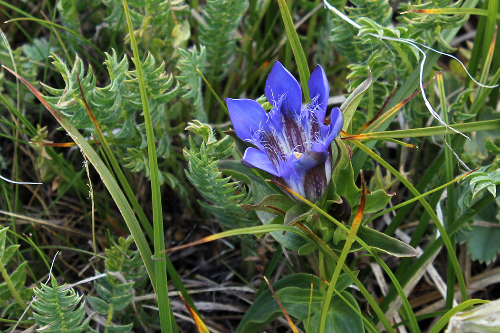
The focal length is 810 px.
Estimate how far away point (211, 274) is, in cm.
33.5
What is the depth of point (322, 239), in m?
0.259
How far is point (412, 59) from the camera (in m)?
0.294
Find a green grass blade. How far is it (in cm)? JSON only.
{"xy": [293, 38], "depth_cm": 27.7}
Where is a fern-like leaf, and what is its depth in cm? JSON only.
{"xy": [223, 11], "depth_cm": 31.7}
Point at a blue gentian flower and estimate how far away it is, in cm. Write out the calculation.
Location: (290, 132)
Opposite edges: (270, 72), (315, 201)
Apparent size = sqrt((315 - 270)**2 + (201 - 72)**2) = 137 px
True size ~ 4.4 cm
Distance = focal length * true size / apparent size = 810 * 4.4 / 137 = 26.0 cm
